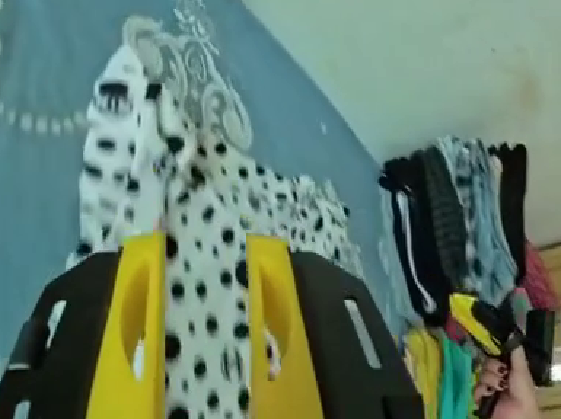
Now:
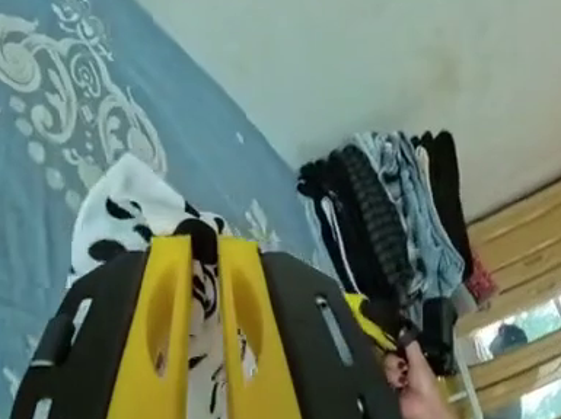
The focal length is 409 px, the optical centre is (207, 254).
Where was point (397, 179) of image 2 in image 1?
[468, 183]
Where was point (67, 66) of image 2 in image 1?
[183, 57]
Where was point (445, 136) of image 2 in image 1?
[520, 149]
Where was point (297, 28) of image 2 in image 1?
[385, 36]
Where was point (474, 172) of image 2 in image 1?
[555, 192]
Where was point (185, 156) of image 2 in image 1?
[270, 137]
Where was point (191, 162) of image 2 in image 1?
[273, 143]
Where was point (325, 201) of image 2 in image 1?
[401, 195]
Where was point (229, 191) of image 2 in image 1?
[306, 172]
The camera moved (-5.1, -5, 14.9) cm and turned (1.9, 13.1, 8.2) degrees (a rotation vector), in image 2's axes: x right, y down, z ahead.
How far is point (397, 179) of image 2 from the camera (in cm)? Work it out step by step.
Same point in image 1: (468, 183)
Lens distortion: too large to triangulate
Estimated depth ≈ 105.2 cm
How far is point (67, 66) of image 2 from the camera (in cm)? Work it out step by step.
Same point in image 1: (183, 57)
Lens distortion: too large to triangulate
Estimated depth ≈ 42.6 cm
